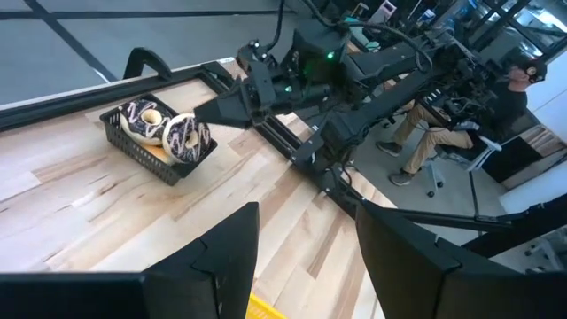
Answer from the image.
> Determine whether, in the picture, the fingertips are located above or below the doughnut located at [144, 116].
below
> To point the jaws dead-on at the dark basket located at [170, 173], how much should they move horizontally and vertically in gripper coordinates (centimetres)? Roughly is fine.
left 20 centimeters / down 12 centimeters
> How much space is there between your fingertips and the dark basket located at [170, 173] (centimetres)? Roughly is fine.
40 centimeters
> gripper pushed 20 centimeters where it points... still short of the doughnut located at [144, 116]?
yes
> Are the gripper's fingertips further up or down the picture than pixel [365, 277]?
up
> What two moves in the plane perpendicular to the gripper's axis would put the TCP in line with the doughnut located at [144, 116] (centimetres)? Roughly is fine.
left 24 centimeters / down 3 centimeters
